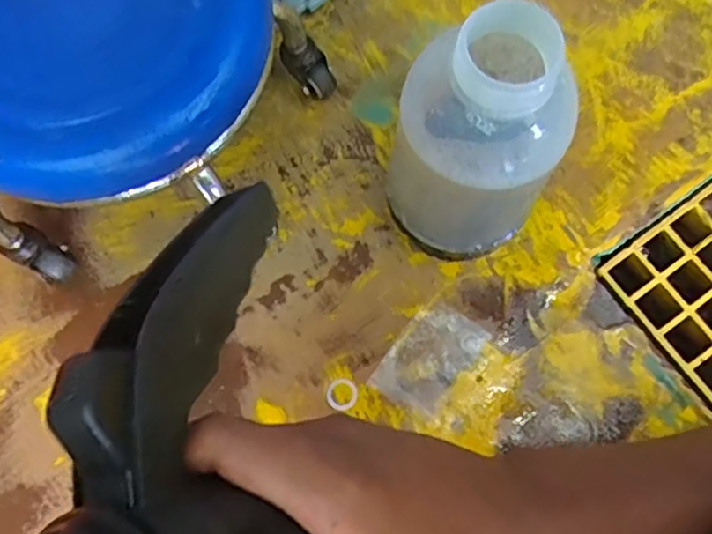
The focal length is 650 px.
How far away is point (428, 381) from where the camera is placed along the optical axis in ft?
1.830

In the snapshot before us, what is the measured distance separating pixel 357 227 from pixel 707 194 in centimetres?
34.0

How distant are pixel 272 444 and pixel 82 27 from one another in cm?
37.2

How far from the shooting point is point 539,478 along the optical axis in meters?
0.228

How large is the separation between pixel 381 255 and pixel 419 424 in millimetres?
155

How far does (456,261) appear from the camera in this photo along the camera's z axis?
589 millimetres

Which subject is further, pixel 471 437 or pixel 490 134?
pixel 471 437

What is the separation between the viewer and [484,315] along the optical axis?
0.576 metres

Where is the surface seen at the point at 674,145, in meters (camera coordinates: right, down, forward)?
(0.305, -0.116, 0.618)

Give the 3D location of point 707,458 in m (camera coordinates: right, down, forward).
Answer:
(0.138, 0.075, 0.254)

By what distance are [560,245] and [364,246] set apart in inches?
7.12

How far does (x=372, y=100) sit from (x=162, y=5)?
0.238 metres

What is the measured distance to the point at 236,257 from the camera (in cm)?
23.2

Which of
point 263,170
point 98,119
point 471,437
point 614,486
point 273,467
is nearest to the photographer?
point 273,467

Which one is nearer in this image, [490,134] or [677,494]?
[677,494]

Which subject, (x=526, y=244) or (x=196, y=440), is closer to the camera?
(x=196, y=440)

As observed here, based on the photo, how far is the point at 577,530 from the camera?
22.3 centimetres

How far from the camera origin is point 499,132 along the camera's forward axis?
0.432 m

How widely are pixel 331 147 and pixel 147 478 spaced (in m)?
0.483

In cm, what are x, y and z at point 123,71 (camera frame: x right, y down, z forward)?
(-15.7, -13.2, 43.6)

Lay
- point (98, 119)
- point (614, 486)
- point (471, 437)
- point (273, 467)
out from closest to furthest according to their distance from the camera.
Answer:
1. point (273, 467)
2. point (614, 486)
3. point (98, 119)
4. point (471, 437)

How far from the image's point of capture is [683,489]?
0.794 ft

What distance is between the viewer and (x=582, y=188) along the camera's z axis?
0.607 metres
